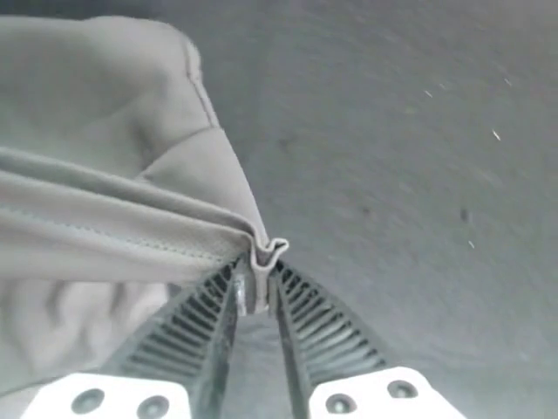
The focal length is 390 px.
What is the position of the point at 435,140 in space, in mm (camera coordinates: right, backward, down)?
(102, -252, -40)

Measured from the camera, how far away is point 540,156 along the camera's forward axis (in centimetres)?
26.7

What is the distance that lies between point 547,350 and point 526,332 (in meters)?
0.023

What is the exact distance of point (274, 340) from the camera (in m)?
0.237

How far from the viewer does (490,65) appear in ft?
0.844

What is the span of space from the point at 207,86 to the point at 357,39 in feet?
0.313

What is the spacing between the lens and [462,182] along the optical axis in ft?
0.843

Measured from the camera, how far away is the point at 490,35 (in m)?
0.257

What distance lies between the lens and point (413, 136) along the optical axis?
0.818 ft

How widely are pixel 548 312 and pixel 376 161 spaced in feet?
0.537

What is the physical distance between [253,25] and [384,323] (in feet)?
0.643

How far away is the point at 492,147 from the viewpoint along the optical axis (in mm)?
260

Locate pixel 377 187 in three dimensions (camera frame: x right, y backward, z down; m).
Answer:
(0.064, -0.246, -0.010)

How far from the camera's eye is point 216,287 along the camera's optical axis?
0.100 metres

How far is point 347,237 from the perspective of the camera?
244mm

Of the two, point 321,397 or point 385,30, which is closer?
point 321,397

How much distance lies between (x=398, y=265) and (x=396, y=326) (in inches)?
1.53

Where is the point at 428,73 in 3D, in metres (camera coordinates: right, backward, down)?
(0.097, -0.249, -0.082)

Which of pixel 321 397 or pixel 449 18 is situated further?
pixel 449 18

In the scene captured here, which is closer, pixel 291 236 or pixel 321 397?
pixel 321 397

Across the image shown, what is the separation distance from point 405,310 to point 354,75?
0.150 m
